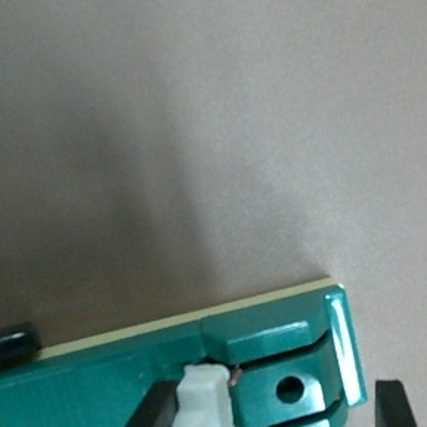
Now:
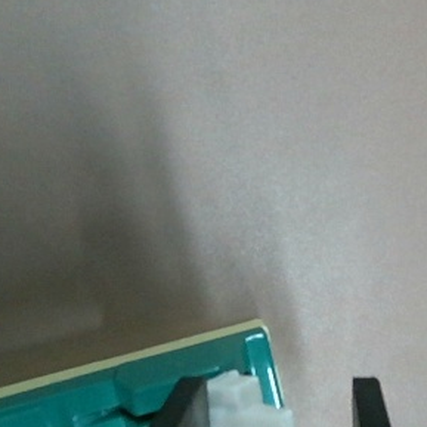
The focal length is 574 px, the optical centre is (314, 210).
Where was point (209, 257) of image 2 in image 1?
[284, 217]
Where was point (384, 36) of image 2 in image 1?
out of view
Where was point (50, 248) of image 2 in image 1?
[133, 205]
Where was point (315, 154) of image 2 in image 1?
[389, 116]
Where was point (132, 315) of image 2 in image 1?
[210, 272]
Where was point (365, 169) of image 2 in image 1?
out of view
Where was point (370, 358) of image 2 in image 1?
out of view
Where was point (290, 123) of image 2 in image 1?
[365, 85]
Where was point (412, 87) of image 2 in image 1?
out of view
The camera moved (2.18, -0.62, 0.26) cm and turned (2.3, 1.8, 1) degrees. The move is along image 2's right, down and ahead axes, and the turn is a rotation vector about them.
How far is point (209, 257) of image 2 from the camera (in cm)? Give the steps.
Same point in image 1: (284, 217)
Lens distortion: small
With the camera's turn undone = (284, 217) rotated by (-2.3, -1.8, -1) degrees = (266, 241)
Shift in x = 266 - 209 = 57 px
Pixels from centre = 266 - 314 = -48 px
Depth = (focal length * move right - pixels from centre * move ahead) / shift = (574 * 2.18 - (-48) * 0.26) / 57 = (1251.32 - (-12.48)) / 57 = 1263.8 / 57 = 22.2 cm
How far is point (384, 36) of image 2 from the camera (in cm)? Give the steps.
Same point in image 1: out of view, so can't triangulate
Depth ~ 23.9 cm
